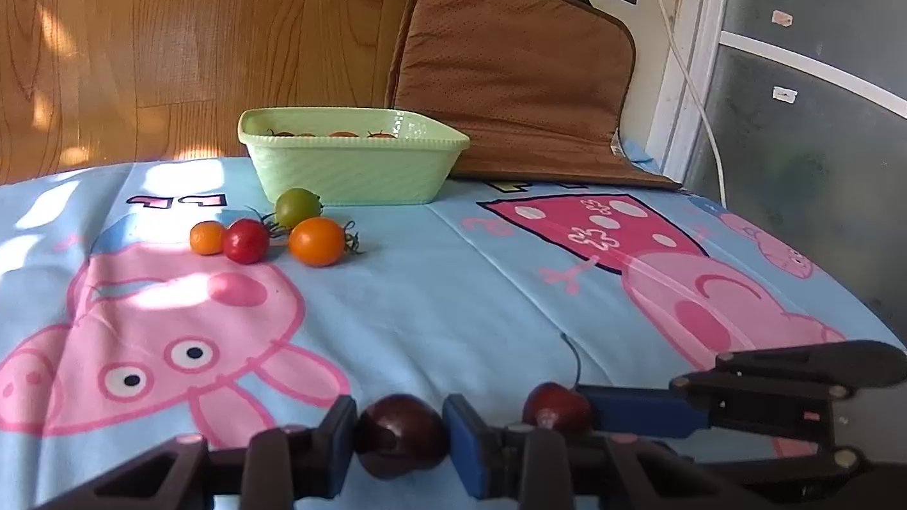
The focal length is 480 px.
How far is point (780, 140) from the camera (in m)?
0.51
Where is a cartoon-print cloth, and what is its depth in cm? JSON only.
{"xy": [59, 334], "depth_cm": 17.9}
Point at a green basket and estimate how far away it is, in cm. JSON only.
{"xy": [361, 169], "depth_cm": 32.6}
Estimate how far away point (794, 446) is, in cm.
16.9
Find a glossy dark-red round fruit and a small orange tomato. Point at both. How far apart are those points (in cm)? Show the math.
Glossy dark-red round fruit: pixel (400, 435), depth ≈ 13.6 cm
Small orange tomato: pixel (205, 236), depth ≈ 25.0 cm
Offset in the image plane ≈ 13.4 cm
Depth offset = 25.0 − 13.6 = 11.4 cm
Straight-line distance = √(offset in the image plane² + depth offset²) = √(13.4² + 11.4²) = 17.6 cm
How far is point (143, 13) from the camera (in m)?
0.36
